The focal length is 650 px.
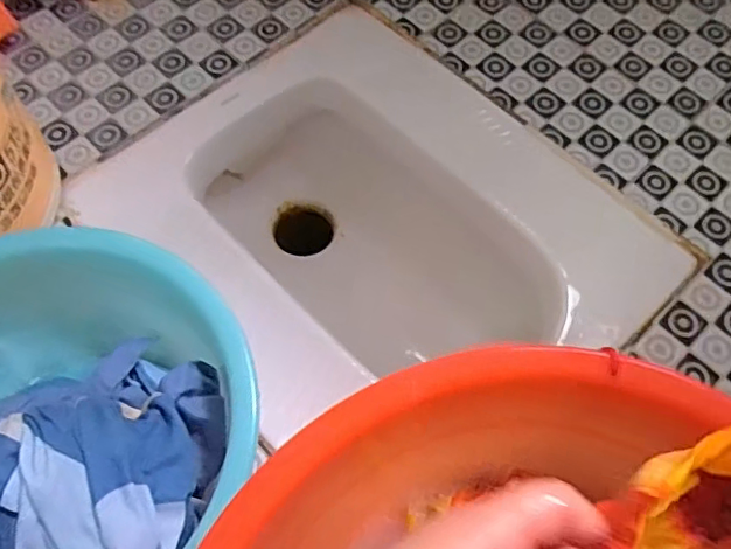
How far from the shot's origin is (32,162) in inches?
24.28

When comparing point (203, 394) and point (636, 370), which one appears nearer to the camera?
point (636, 370)

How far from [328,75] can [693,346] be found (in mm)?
476

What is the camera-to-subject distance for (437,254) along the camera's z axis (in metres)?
0.721

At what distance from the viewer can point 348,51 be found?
0.752 m

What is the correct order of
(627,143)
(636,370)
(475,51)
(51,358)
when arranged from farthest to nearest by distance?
1. (475,51)
2. (627,143)
3. (51,358)
4. (636,370)

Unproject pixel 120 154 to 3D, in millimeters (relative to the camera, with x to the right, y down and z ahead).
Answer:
(-254, -125, 702)

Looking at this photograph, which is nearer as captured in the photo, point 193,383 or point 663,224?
point 193,383

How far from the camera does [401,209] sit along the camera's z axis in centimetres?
75.4

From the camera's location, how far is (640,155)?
662 mm

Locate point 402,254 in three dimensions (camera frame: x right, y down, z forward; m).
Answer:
(0.044, -0.024, 0.750)

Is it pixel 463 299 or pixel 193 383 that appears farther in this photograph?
pixel 463 299

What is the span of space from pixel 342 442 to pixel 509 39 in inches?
21.16

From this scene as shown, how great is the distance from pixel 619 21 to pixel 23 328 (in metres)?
0.700

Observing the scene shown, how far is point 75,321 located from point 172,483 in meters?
0.224

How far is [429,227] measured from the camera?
2.401ft

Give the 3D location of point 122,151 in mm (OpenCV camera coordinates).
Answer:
(-254, -129, 703)

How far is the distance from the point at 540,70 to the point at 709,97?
0.606 feet

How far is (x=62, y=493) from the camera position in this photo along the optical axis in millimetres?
409

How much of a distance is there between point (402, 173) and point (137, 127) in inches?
11.44

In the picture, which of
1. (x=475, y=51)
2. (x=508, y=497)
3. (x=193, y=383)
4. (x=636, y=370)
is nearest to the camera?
(x=508, y=497)

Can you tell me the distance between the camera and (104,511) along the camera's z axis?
0.412 metres

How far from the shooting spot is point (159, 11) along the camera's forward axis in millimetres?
800
